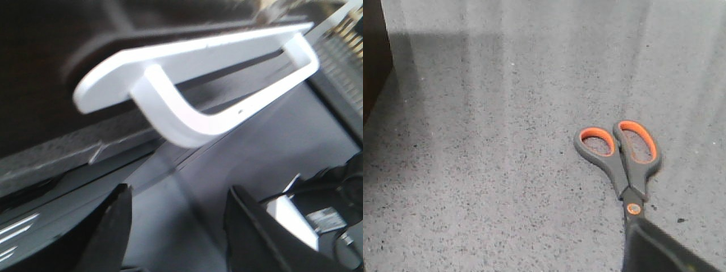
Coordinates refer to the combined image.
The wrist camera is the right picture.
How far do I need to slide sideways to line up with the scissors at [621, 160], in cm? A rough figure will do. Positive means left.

-12

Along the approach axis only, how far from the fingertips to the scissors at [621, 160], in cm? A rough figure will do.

24

